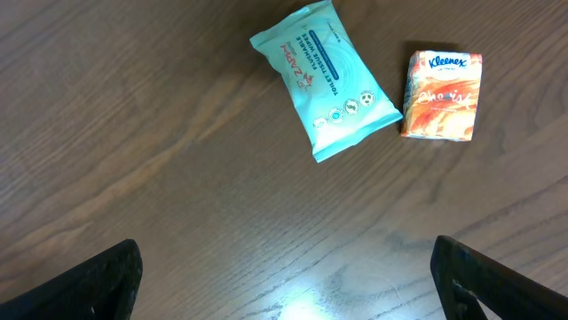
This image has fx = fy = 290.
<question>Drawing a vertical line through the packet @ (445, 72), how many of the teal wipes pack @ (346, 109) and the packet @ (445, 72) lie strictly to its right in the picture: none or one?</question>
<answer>none</answer>
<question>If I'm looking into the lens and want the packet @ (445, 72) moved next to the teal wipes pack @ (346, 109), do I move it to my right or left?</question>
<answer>right</answer>
